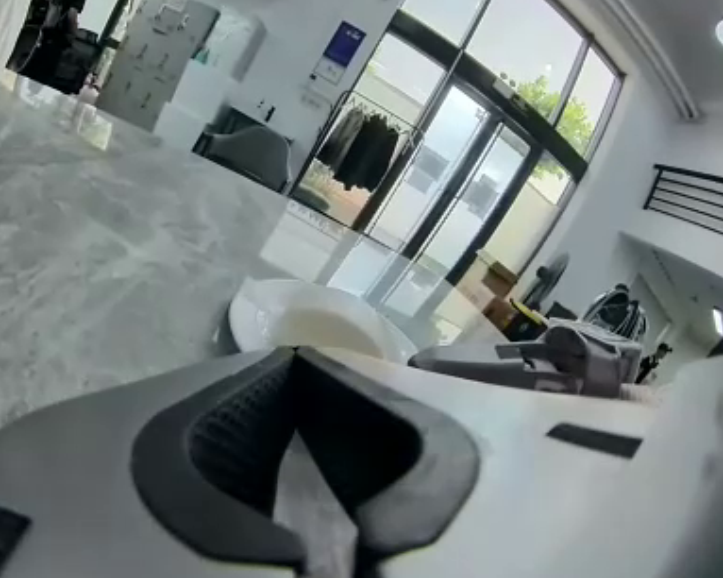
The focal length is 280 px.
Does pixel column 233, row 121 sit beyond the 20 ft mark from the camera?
No
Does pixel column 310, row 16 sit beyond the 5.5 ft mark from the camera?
Yes
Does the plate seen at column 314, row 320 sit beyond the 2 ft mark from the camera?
No
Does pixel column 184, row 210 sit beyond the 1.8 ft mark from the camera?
No
